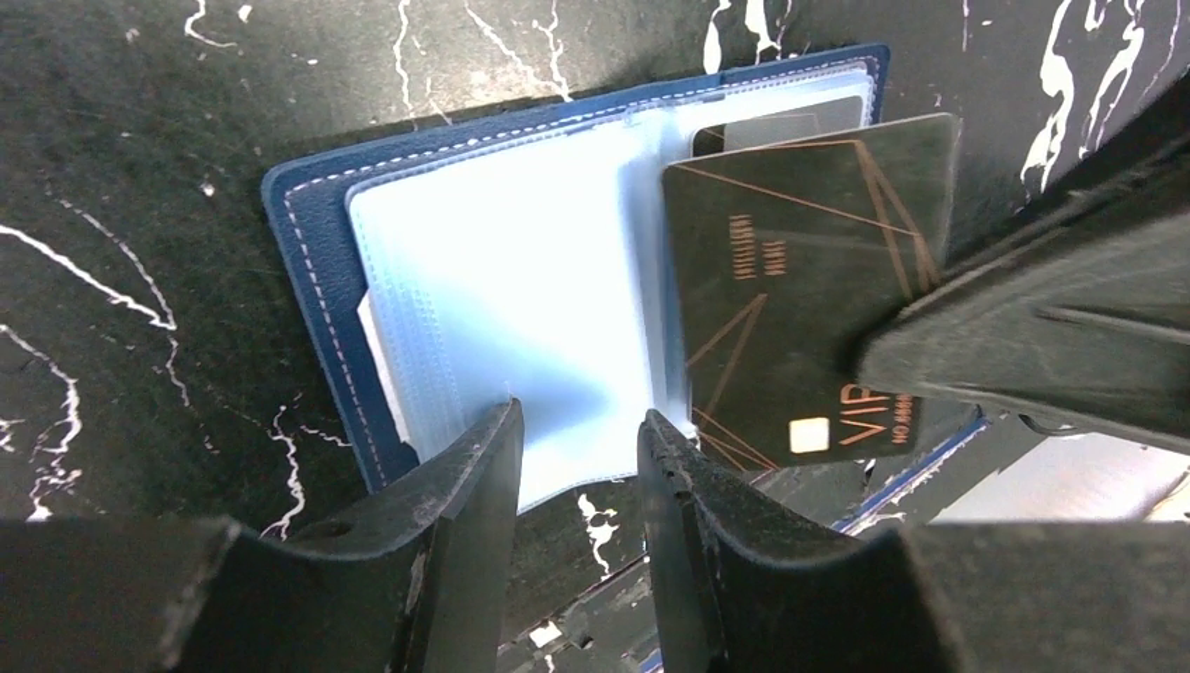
Input: Which way across the photo must the thin dark credit card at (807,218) be dragged so that it reaches the card holder at (439,223)? Answer right or left. Answer in JSON.
Output: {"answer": "left"}
Input: Can you tell me if the thin dark credit card is narrow enough for a gripper that opens to 9 cm? Answer in JSON.
Output: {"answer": true}
